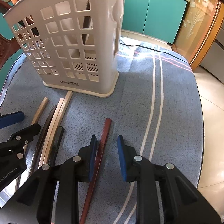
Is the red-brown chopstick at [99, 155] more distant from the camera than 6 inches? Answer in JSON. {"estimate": false}
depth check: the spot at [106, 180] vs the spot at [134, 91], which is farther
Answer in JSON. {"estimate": "spot at [134, 91]"}
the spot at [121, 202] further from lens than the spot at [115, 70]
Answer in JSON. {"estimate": false}
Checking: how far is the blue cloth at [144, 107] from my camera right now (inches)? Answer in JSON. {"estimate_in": 5.5}
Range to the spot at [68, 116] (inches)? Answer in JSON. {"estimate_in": 5.3}
